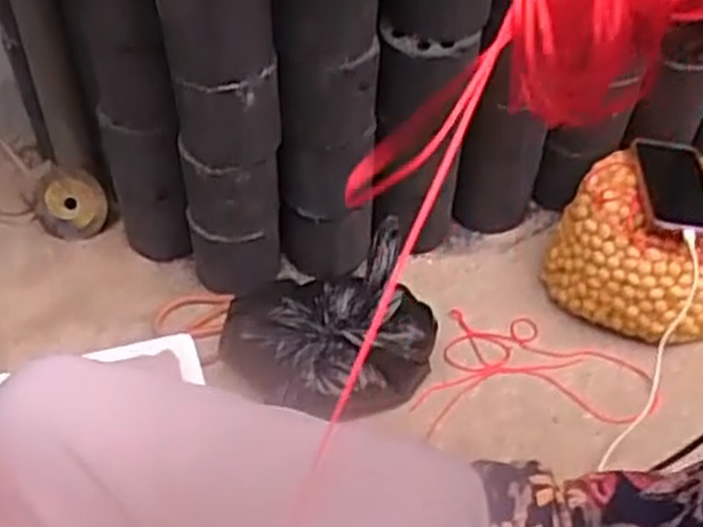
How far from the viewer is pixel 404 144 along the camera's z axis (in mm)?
423

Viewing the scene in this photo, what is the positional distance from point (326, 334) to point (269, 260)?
14.5 cm

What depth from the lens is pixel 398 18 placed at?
887 mm

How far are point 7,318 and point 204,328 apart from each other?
0.240 m

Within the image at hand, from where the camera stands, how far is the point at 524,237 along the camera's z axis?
3.687 ft

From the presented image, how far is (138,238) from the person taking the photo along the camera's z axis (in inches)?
42.74

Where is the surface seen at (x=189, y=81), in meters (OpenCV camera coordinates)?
(-0.153, -0.167, 0.828)

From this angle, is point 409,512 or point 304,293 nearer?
point 409,512

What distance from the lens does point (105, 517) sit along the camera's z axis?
38.6 cm

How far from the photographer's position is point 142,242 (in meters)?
1.090

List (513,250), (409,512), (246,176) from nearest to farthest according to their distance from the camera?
1. (409,512)
2. (246,176)
3. (513,250)

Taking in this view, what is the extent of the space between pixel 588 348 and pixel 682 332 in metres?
0.100

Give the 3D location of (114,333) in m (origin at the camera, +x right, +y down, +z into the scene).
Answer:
(-0.284, 0.084, 1.017)

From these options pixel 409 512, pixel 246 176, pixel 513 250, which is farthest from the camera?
pixel 513 250

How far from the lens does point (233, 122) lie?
875 millimetres

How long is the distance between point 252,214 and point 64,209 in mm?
318

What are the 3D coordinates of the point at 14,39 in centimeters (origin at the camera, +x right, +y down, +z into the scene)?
(-40.1, -26.2, 104.3)

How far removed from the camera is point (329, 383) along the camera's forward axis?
879mm

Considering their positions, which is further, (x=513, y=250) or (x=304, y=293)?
(x=513, y=250)

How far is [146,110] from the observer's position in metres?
0.934

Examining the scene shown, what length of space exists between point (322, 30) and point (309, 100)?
71 mm

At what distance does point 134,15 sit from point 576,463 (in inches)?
24.55
